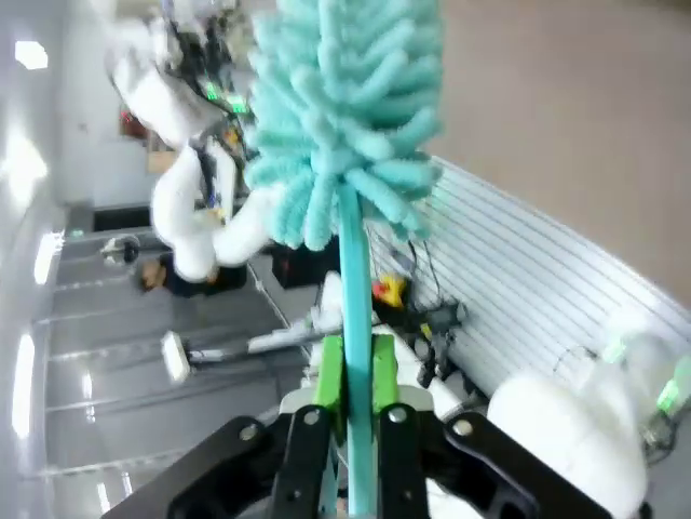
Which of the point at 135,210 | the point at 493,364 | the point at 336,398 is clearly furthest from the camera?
the point at 135,210

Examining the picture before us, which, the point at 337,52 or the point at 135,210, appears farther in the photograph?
the point at 135,210

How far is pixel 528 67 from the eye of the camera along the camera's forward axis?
56.8 cm

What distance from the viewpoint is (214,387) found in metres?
3.691

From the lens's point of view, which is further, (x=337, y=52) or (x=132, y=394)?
(x=132, y=394)

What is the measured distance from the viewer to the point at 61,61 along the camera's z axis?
397.0 cm

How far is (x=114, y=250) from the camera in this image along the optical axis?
214.9 centimetres

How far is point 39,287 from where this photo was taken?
3649 millimetres

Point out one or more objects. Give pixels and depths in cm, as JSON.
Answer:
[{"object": "fluffy teal duster", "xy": [346, 108], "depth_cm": 11.7}]

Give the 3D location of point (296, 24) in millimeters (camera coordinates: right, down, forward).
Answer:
(-18, -87, 121)

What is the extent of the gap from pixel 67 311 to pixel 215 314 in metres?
1.802

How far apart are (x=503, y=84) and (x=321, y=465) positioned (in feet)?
2.367

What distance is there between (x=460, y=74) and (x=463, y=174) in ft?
0.901

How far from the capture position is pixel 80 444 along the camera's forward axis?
2.618 m

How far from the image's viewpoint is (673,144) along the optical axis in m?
0.387

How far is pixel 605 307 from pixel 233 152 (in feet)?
7.309

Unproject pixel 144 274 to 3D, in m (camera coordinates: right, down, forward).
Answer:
(-1.496, 0.048, 2.635)

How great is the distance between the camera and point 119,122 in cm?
496.9
